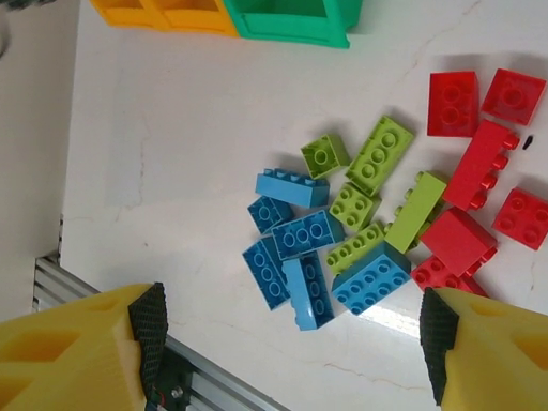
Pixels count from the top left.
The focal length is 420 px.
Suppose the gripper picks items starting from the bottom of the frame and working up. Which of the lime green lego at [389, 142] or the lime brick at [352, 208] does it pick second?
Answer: The lime green lego
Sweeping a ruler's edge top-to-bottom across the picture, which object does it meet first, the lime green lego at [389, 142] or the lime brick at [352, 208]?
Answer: The lime green lego
